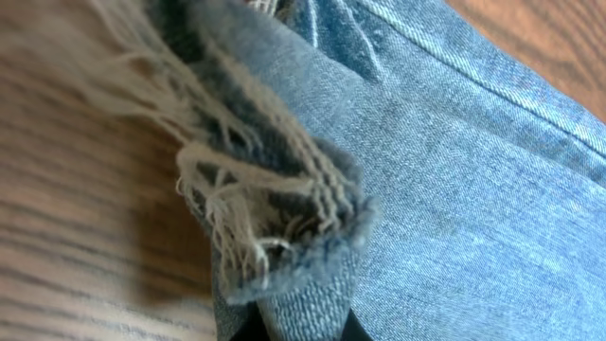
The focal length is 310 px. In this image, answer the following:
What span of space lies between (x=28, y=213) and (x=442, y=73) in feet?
0.406

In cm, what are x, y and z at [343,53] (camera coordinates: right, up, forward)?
(1.2, 3.5, 9.1)

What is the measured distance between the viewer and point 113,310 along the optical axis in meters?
0.088

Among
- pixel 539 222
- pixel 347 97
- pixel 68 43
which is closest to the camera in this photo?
pixel 68 43

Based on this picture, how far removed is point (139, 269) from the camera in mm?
87

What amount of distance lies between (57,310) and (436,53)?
134mm

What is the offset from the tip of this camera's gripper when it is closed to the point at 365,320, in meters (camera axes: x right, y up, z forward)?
(0.023, -0.021, 0.016)

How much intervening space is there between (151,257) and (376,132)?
76 mm

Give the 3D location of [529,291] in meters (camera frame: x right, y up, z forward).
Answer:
(0.099, -0.053, 0.133)

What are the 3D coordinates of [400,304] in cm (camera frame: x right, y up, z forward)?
(3.6, -5.0, 11.4)

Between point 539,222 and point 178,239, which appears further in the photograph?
point 539,222

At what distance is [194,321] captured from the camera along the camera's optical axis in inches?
3.75

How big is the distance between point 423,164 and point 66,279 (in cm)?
11.1

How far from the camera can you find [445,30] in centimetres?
9.6

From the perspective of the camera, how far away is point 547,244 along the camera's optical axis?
0.424 feet

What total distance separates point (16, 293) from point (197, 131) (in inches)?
2.49

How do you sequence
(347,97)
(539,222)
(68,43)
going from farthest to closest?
(539,222) > (347,97) > (68,43)

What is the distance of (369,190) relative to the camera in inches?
3.99

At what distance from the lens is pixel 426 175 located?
0.104 metres

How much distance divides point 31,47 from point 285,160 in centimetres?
6.4

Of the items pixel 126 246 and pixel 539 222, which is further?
pixel 539 222

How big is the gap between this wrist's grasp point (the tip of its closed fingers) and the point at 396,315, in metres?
0.046

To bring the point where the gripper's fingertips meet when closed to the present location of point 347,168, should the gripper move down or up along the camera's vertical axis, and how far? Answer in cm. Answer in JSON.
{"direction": "up", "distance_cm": 3.5}

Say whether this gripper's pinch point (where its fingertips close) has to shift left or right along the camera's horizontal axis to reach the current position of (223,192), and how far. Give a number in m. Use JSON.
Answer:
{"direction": "left", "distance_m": 0.020}

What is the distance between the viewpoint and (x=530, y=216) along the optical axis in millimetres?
122

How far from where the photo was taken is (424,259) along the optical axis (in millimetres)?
113
